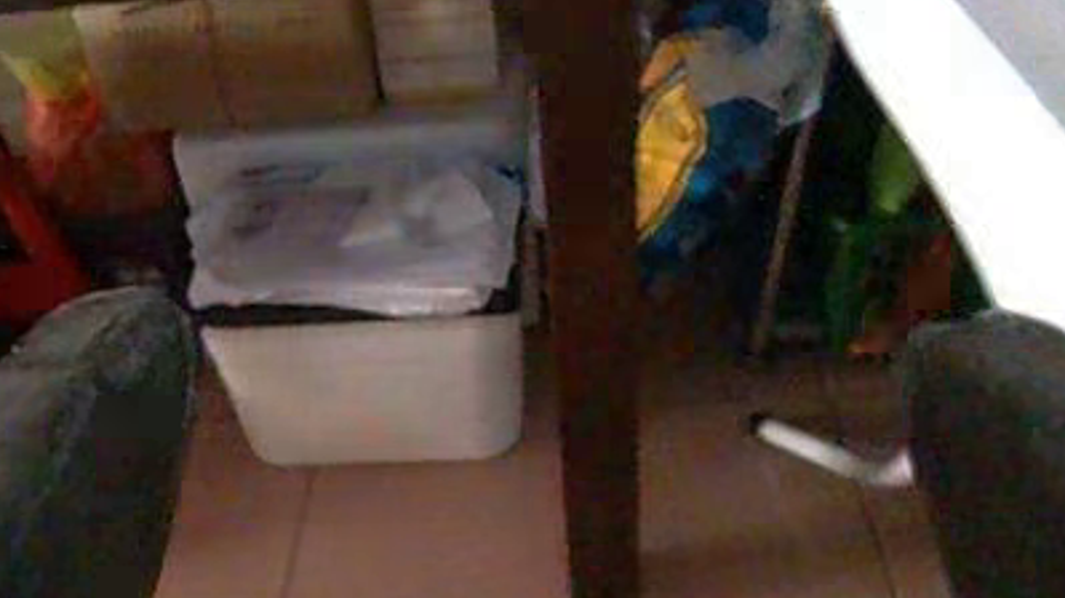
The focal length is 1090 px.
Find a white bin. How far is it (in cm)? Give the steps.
Position in the image: (417, 388)
Edges: (233, 398), (521, 383)
Apparent size = sqrt((521 - 233)^2 + (398 - 383)^2) = 288 px
Physical size ≈ 28.8 cm
Depth = focal length * physical size / apparent size = 1090 * 28.8 / 288 = 109.0 cm
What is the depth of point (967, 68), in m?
0.25
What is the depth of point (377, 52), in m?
1.12
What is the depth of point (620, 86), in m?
0.61
